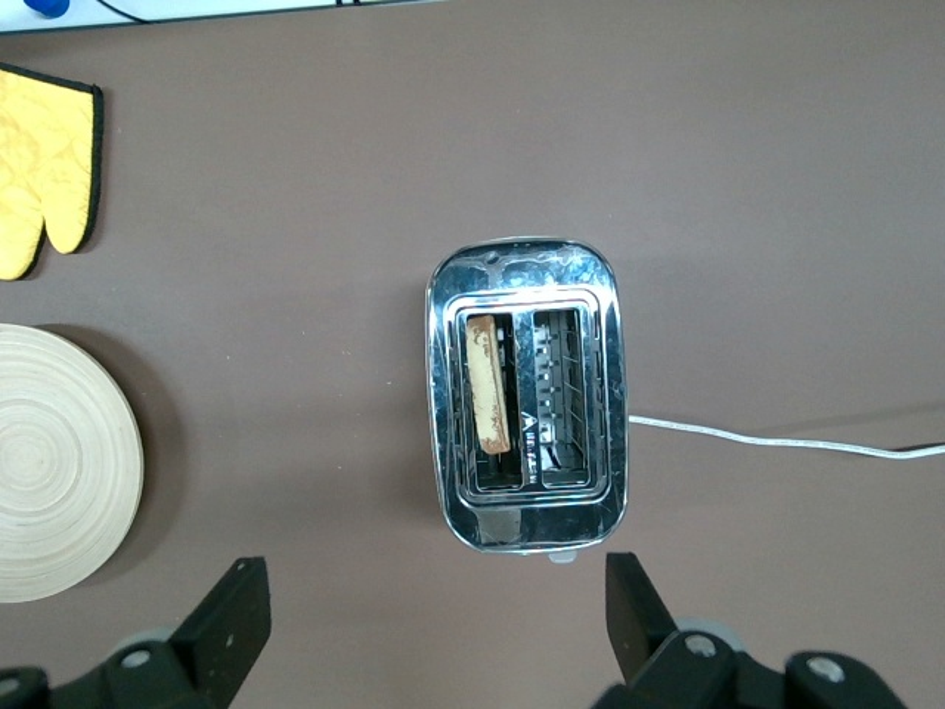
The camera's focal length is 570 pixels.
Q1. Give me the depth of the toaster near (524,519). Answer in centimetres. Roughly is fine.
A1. 45 centimetres.

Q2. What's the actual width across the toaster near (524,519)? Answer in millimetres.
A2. 156 millimetres.

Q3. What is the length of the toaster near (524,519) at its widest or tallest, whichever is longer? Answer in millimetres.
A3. 250 millimetres.

